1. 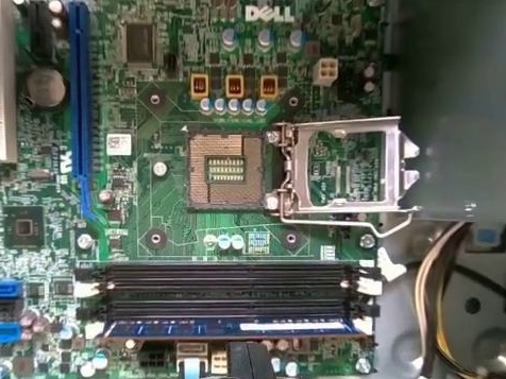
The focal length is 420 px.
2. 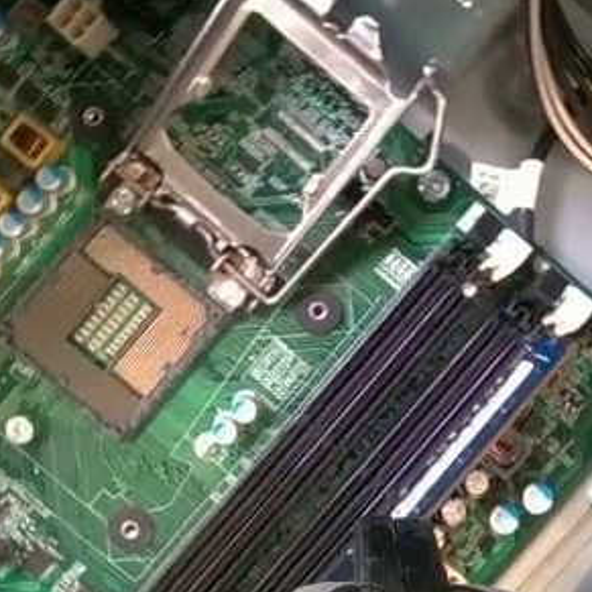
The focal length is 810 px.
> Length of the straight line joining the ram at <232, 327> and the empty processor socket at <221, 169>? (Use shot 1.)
85 mm.
